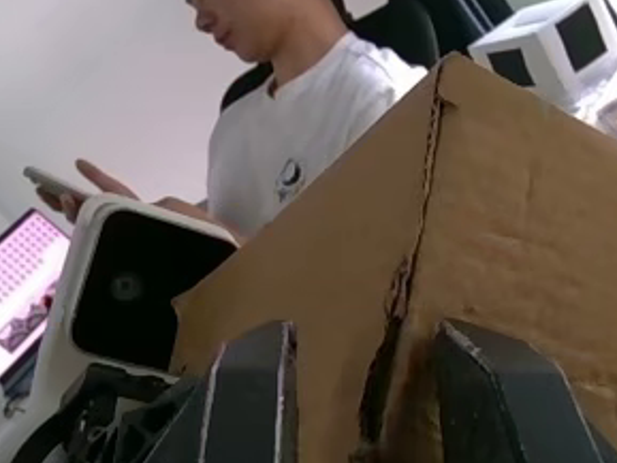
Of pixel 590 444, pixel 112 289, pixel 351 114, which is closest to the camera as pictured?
pixel 590 444

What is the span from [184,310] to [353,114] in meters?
0.769

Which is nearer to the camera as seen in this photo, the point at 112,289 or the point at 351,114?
the point at 112,289

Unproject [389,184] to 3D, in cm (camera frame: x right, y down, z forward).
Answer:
(1.1, -0.6, 11.8)

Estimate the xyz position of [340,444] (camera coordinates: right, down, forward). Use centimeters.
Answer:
(0.4, 2.7, 10.3)

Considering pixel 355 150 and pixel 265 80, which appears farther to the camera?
pixel 265 80

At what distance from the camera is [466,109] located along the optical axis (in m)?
0.114

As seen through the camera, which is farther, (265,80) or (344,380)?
(265,80)

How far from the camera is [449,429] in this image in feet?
0.288

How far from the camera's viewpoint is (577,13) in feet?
2.401

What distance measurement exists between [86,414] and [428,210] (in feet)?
0.405

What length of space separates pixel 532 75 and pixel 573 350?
2.220 feet

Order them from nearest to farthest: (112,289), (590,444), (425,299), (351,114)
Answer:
(590,444) < (425,299) < (112,289) < (351,114)

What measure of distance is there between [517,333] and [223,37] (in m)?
0.970

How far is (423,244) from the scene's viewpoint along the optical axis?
107mm

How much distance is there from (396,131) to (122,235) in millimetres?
130

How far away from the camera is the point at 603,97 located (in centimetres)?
61.0

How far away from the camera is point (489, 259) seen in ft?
0.361

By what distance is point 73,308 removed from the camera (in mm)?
228

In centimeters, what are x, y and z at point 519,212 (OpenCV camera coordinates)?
(2.9, -0.2, 11.4)

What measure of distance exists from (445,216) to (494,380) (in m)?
0.035

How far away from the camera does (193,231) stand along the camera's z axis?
0.789 ft

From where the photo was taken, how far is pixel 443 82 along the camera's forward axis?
0.114 metres
